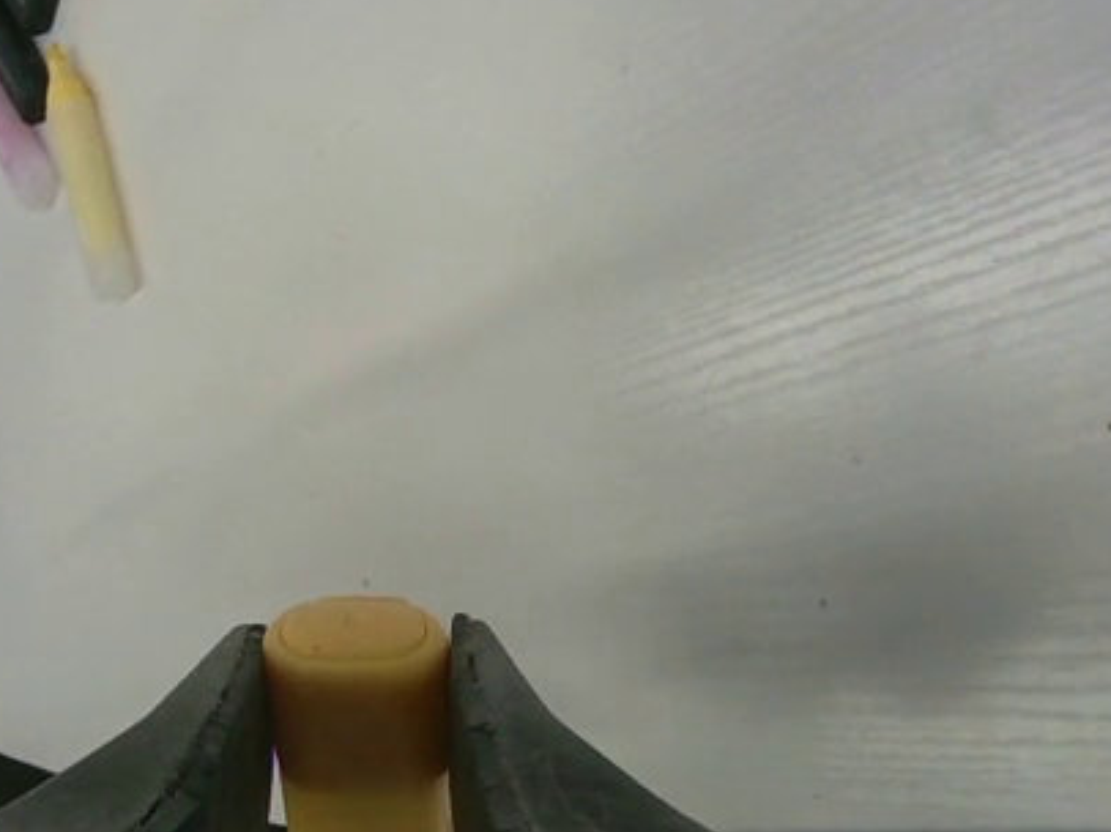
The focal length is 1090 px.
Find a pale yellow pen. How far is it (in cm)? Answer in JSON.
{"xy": [72, 113], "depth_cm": 42.0}
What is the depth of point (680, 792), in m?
0.276
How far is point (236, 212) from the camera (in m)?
0.369
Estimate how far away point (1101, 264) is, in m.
0.185
